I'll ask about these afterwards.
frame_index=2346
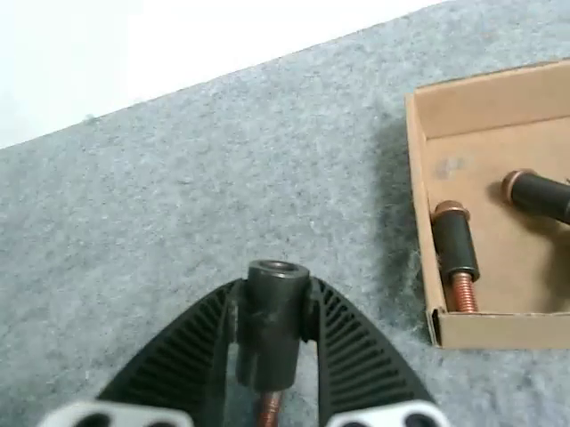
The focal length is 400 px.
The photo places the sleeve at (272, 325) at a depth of 11.3 centimeters.
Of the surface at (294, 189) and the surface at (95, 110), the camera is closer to the surface at (294, 189).
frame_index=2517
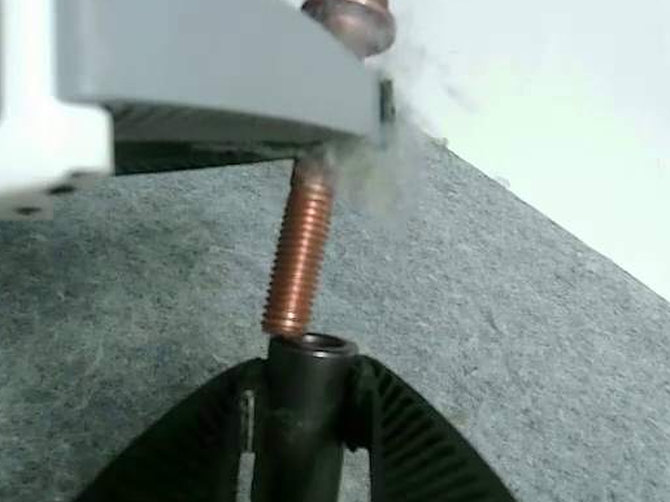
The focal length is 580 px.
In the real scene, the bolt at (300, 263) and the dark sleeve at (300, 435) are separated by 3.2 centimeters, point to point.
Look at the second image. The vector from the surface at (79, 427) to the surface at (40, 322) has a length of 5.1 centimeters.
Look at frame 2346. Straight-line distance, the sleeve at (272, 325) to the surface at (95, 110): 43.5 centimeters.
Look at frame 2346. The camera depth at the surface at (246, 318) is 11.4 centimeters.
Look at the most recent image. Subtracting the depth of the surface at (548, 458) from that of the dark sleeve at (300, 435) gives -16.2 centimeters.
